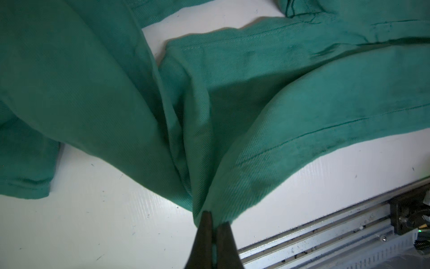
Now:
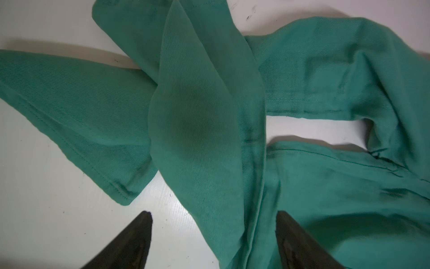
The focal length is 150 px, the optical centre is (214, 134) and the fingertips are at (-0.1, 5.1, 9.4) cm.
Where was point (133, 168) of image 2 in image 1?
[28, 156]
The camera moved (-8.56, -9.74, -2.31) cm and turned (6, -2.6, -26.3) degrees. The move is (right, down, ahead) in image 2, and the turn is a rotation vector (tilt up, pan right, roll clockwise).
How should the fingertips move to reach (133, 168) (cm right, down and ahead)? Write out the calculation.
Match in image 1: (28, 156)
Lens distortion: small
Without the rotation = (28, 156) rotated by (-6, 2.6, 26.3) degrees = (51, 91)
Disparity in x = 51 - 133 = -82 px
Pixels from centre = 51 - 214 = -163 px
Depth = (focal length * move right - pixels from centre * move ahead) / disparity = (150 * (-8.56) - (-163) * (-2.31)) / (-82) = (-1284 - 376.53) / (-82) = -1660.53 / (-82) = 20.3 cm
Right of the camera ≈ -11.0 cm
Down from the camera ≈ 4.4 cm
Offset = (right, down, depth) - fingertips = (-11.0, 4.4, 20.3) - (-0.1, 5.1, 9.4) = (-10.9, -0.7, 10.9) cm
If I closed now, would that point be between the fingertips? no
